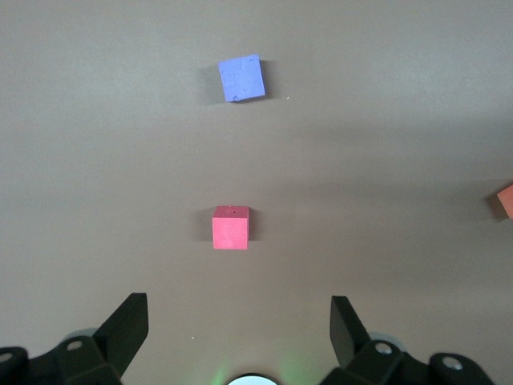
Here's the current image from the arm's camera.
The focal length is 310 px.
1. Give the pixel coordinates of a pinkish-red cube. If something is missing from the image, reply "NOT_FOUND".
(231, 228)
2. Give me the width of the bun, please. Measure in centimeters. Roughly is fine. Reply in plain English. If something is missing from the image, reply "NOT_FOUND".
NOT_FOUND
